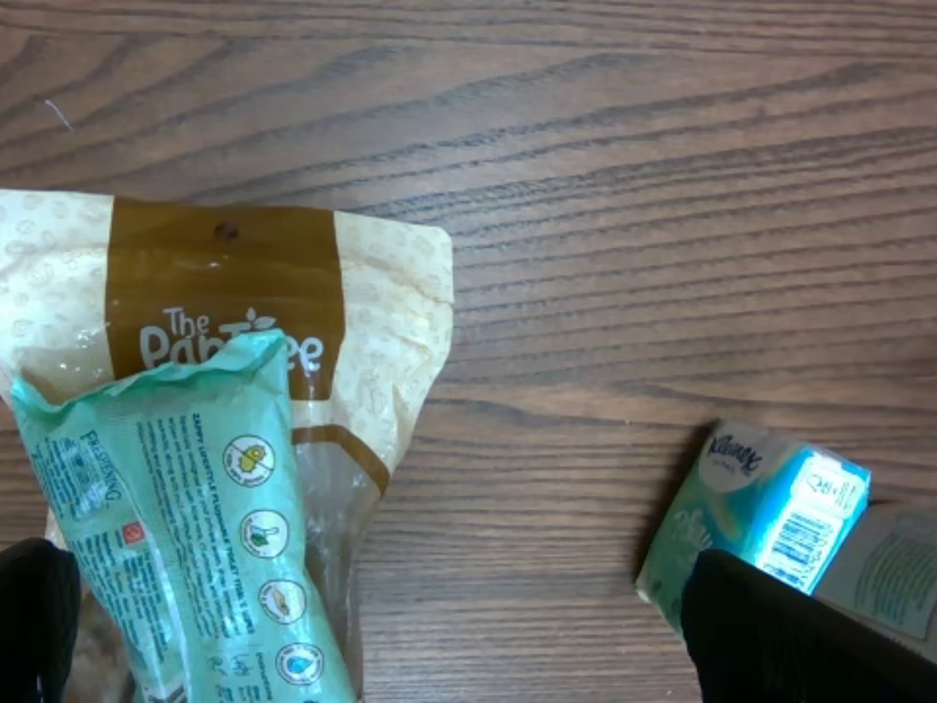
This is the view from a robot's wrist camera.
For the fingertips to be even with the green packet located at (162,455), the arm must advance 6.0 cm.
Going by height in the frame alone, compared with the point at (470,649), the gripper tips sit higher.
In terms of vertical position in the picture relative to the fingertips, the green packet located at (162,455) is further up.
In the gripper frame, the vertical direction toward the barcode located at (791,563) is down.
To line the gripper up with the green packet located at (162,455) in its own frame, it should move 5.2 cm left and 2.0 cm down.
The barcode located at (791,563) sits 16.2 cm from the gripper's fingertips.
